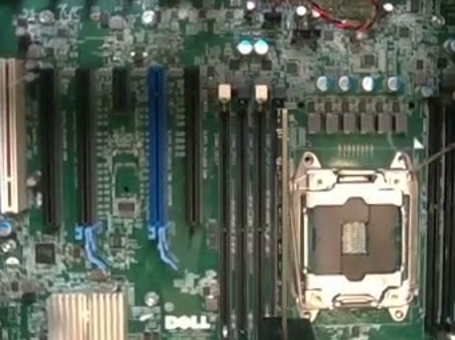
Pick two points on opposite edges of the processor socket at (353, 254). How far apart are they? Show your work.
True span ~ 8.3 cm
Edge pixels: (352, 309), (355, 170)
Span in pixels = sqrt((355 - 352)**2 + (309 - 170)**2) = 139 px
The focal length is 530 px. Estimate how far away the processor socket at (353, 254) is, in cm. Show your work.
Distance = focal length * true span / span in pixels = 530 * 8.3 / 139 = 31.6 cm
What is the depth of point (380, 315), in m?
0.319
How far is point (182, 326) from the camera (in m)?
0.313
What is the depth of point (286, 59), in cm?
31.0
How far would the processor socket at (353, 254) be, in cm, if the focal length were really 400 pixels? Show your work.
Distance = focal length * true span / span in pixels = 400 * 8.3 / 139 = 23.9 cm
